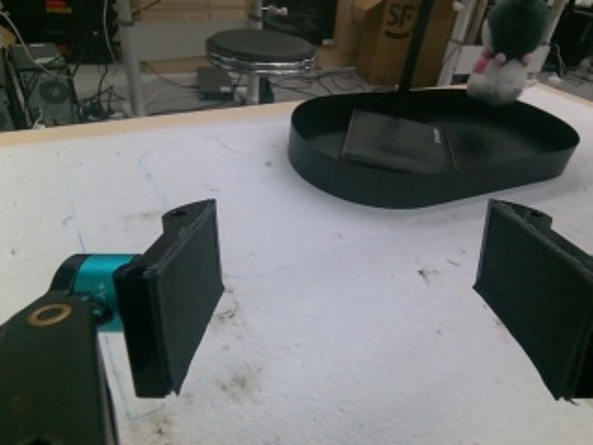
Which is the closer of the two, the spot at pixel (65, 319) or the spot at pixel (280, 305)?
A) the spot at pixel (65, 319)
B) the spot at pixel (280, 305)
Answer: A
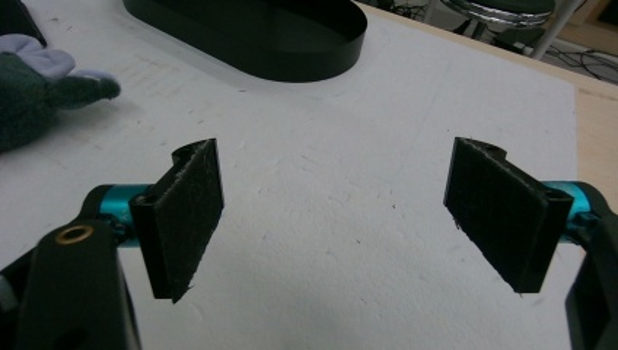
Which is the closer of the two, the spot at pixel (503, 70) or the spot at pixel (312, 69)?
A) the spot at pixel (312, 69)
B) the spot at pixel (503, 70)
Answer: A
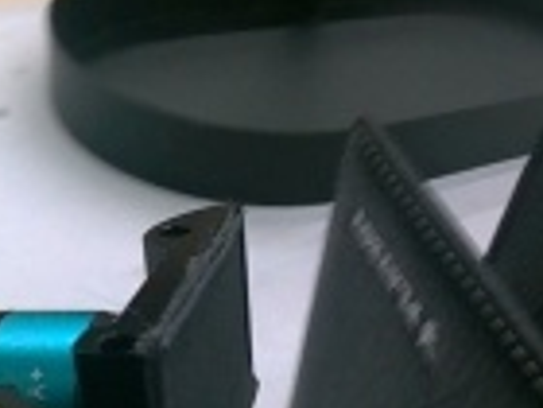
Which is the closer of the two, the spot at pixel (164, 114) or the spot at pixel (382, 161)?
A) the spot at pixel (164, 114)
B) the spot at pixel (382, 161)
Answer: B
